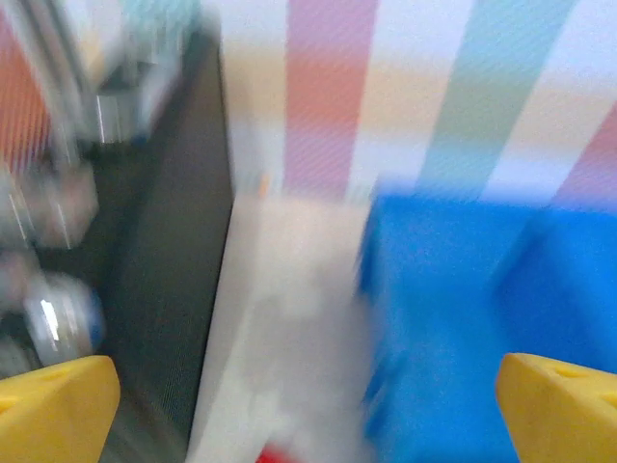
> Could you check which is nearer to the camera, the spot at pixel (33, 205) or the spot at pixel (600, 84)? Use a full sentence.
Of the spot at pixel (33, 205) and the spot at pixel (600, 84), the camera is closer to the spot at pixel (33, 205).
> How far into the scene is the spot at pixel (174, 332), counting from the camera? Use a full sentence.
The z-distance from the camera to the spot at pixel (174, 332) is 0.238 meters.
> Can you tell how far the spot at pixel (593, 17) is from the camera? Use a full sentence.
The distance from the camera to the spot at pixel (593, 17) is 0.346 meters.
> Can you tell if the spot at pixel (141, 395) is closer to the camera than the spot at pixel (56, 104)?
yes
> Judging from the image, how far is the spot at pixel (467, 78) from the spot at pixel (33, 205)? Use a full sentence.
The Euclidean distance from the spot at pixel (467, 78) to the spot at pixel (33, 205) measures 0.404 meters.
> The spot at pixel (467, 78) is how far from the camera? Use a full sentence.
The distance between the lens and the spot at pixel (467, 78) is 0.397 meters.
